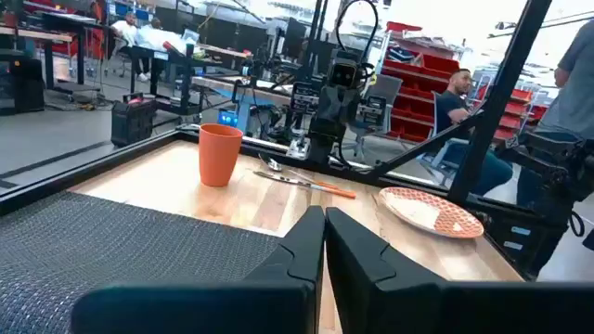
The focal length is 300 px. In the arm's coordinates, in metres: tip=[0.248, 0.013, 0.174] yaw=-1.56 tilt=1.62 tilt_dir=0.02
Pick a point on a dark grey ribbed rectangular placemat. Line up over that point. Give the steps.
Dark grey ribbed rectangular placemat: pixel (85, 242)
Where the gripper would land: below the image
Offset right in the image ≈ -0.217 m
Offset up in the image ≈ 0.192 m
Image right, in the arm's axes = (cos(yaw), sin(yaw)) = (cos(-1.56), sin(-1.56)) = (0.011, -1.000)
Image up, in the arm's axes = (-sin(yaw), cos(yaw)) = (1.000, 0.011)
Move = offset right * image right + offset up * image up = -0.217 * (0.011, -1.000) + 0.192 * (1.000, 0.011) = (0.190, 0.219) m
New position = tip + move = (0.248, 0.013) + (0.190, 0.219) = (0.438, 0.232) m
Distance to move = sqrt(0.190^2 + 0.219^2) = 0.290 m
Already lined up (within 0.02 m)? 0.290 >= 0.02, so no
